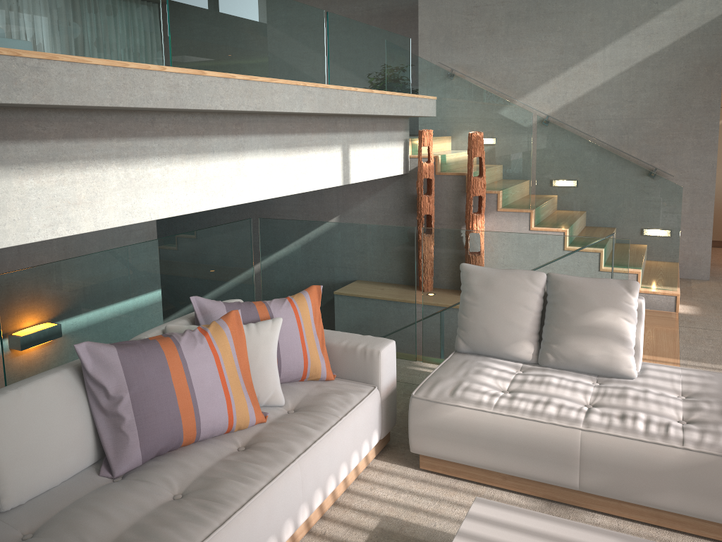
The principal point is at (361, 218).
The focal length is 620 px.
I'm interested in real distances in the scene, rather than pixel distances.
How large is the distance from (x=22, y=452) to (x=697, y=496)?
2534 mm

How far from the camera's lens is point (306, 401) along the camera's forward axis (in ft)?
9.60

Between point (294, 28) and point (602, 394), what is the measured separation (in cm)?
298

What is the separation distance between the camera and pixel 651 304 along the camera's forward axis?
563 centimetres

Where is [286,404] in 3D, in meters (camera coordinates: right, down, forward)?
(-0.35, 0.87, 2.92)

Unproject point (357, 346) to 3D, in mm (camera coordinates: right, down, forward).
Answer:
(-20, 648, 3151)

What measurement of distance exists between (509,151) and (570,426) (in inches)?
150

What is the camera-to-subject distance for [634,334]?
315cm

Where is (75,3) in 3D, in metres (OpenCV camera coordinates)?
(-1.25, -0.94, 2.72)

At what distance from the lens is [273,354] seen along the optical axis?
292 centimetres

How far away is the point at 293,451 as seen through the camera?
247cm

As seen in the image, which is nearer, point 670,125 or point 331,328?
point 331,328

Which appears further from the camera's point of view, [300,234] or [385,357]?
[300,234]

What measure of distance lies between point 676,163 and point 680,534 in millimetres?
4959

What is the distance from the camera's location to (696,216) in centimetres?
663

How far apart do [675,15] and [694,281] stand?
2.79 metres

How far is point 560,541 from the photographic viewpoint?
7.01ft

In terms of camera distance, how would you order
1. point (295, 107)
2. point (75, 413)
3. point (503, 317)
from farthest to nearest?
1. point (295, 107)
2. point (503, 317)
3. point (75, 413)

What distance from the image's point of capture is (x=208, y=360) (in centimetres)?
256

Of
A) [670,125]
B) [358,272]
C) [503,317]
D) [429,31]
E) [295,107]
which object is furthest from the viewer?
[429,31]

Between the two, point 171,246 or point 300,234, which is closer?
point 171,246

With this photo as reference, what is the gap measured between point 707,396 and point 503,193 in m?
3.43

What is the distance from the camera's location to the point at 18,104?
2.35 meters
